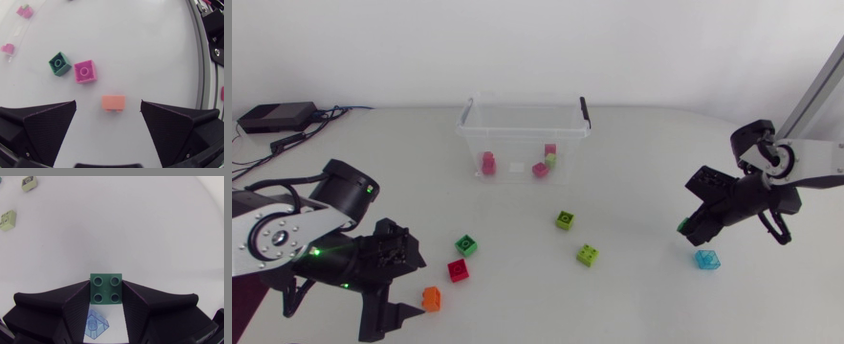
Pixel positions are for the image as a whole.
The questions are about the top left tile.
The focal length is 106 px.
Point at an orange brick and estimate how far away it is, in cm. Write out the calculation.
Location: (114, 102)
Opposite edges: (101, 103), (125, 103)
Apparent size = 125 - 101 = 24 px
Physical size ≈ 3.2 cm
Depth = focal length · physical size / apparent size = 106 · 3.2 / 24 = 14.1 cm
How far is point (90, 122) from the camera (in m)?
0.167
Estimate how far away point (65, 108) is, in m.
0.082
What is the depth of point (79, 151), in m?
0.158
